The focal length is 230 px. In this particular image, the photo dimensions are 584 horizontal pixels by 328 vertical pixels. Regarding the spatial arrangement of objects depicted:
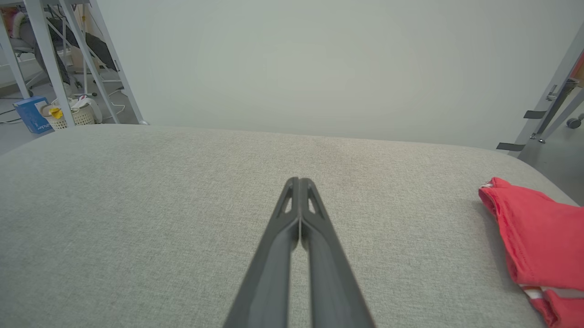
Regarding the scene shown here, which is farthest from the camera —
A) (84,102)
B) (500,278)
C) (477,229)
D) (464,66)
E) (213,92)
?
(84,102)

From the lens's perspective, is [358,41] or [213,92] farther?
[213,92]

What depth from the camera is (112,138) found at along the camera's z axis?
44.2cm

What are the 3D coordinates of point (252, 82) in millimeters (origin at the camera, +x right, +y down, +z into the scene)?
(-93, -194, 538)

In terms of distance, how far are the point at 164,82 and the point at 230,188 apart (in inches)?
17.24

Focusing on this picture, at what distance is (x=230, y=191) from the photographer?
0.30 meters

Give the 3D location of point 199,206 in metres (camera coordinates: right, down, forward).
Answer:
(-0.114, 0.054, 0.276)

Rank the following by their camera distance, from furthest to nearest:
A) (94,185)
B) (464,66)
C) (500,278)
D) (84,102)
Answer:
(84,102), (464,66), (94,185), (500,278)

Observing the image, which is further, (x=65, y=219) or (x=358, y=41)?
(x=358, y=41)

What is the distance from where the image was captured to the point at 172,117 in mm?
622

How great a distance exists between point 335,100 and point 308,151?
21.0 cm

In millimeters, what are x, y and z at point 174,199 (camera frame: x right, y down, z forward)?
(-151, 47, 289)

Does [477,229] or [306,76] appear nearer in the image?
[477,229]

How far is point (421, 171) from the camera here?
335 millimetres

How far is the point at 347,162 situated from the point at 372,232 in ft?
0.44

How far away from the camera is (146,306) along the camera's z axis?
18.6 centimetres

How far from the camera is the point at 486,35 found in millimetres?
418

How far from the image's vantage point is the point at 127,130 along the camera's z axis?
47.1 cm

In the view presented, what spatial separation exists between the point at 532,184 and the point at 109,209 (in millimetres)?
595

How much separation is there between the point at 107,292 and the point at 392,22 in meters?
0.58

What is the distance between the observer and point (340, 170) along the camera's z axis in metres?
0.34

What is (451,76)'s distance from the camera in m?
0.47

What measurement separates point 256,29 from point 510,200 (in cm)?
51.4
